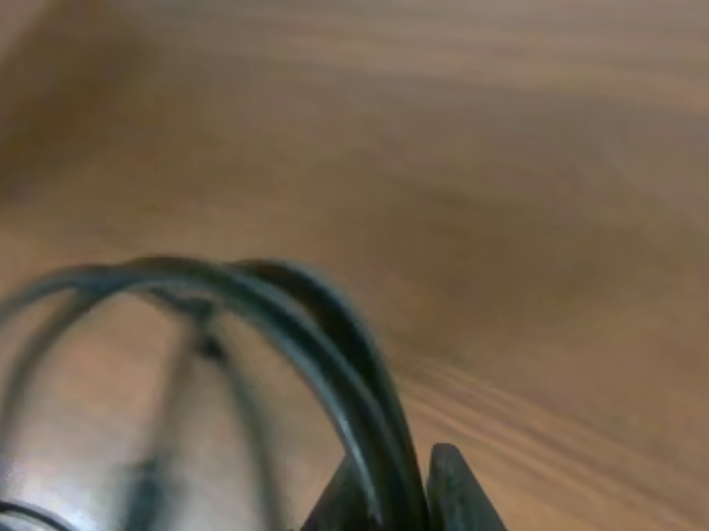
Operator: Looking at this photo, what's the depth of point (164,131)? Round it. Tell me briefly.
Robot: Somewhere near 0.72 metres.
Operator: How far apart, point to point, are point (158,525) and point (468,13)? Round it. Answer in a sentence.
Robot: I get 0.50 metres.
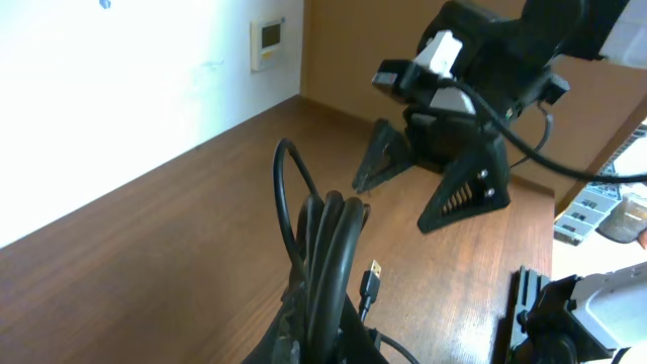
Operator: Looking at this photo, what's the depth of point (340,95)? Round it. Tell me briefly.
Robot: Somewhere near 1.06 metres.
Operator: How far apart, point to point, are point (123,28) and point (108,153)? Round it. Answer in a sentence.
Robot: I get 0.23 metres.
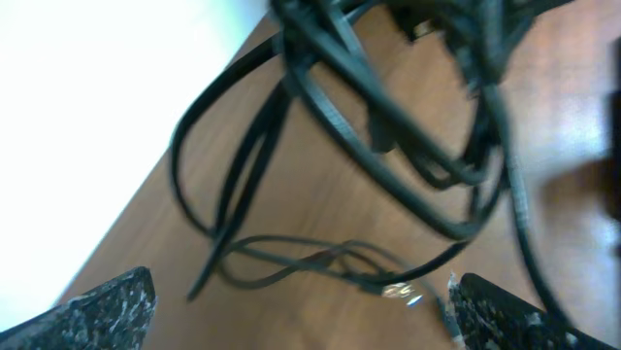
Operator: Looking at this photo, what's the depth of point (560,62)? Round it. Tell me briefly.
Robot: Somewhere near 0.49 metres.
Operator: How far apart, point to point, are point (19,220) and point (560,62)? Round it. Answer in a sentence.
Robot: I get 0.87 metres.
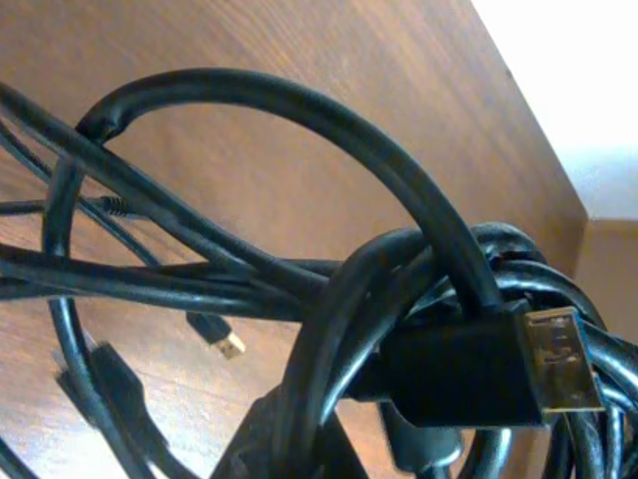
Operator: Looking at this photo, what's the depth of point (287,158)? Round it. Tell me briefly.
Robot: Somewhere near 0.40 metres.
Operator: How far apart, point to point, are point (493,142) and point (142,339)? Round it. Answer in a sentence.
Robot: I get 0.52 metres.
